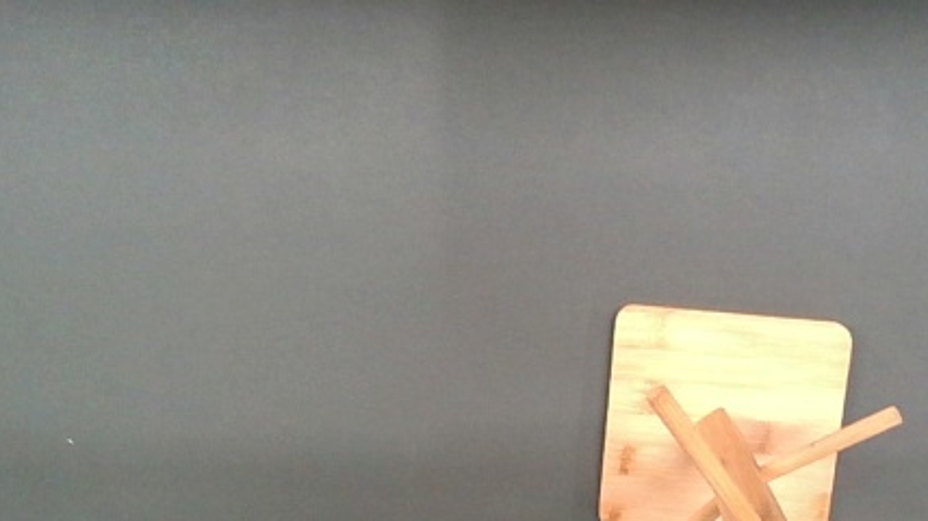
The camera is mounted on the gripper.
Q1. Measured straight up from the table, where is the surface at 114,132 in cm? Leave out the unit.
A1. 0.0

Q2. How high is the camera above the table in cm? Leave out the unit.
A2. 58.6

